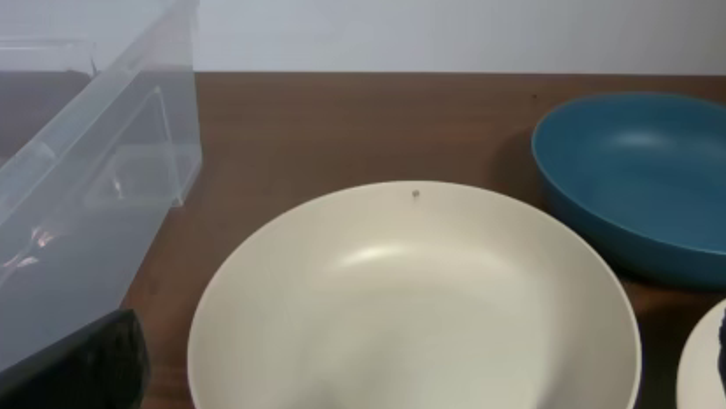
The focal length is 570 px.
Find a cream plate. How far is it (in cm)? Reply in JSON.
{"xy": [416, 318], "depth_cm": 32.2}
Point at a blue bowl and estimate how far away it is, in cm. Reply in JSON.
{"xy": [688, 185], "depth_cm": 44.1}
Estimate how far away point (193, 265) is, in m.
0.36
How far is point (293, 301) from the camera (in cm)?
31.9
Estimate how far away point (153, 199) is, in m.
0.35
